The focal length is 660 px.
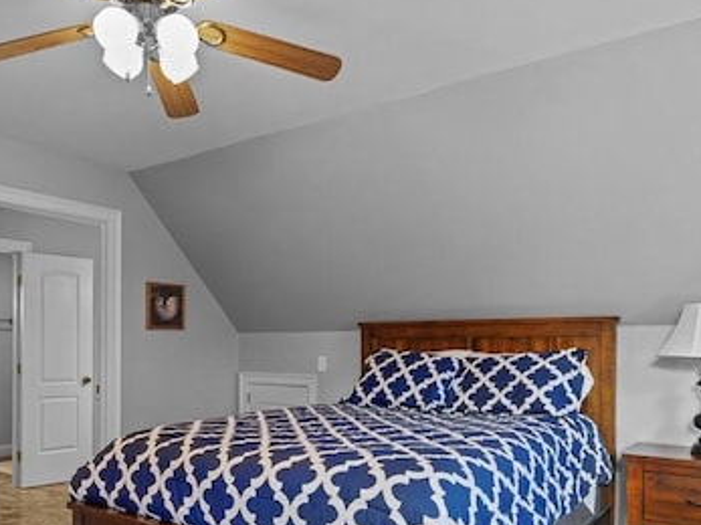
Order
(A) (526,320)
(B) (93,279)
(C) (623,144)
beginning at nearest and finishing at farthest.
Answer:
1. (C) (623,144)
2. (A) (526,320)
3. (B) (93,279)

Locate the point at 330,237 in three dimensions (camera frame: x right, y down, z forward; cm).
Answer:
(-13, -15, 421)

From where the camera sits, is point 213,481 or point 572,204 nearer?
point 213,481

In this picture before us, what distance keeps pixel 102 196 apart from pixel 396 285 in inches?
79.9

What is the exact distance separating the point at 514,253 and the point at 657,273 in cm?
73

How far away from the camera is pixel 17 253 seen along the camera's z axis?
5.63 m

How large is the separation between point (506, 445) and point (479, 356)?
1.35m

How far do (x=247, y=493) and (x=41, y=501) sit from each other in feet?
11.5

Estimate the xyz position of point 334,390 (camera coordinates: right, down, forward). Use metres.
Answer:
(-0.12, 0.95, 4.79)

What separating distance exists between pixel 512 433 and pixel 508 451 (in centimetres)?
32

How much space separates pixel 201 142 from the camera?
13.0 ft

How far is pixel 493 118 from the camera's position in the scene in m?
3.18

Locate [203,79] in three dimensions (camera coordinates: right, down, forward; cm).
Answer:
(-67, -82, 306)

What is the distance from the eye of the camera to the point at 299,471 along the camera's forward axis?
1.97 metres

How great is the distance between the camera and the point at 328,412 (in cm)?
329

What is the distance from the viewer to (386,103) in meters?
3.33

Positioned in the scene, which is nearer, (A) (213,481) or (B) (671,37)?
(A) (213,481)

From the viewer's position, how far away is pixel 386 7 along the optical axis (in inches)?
94.9

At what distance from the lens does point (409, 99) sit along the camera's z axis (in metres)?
3.27

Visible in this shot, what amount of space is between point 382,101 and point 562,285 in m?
1.44

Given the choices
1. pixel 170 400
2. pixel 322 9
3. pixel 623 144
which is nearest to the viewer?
pixel 322 9

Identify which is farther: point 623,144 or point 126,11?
point 623,144

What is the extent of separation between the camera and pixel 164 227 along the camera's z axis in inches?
190
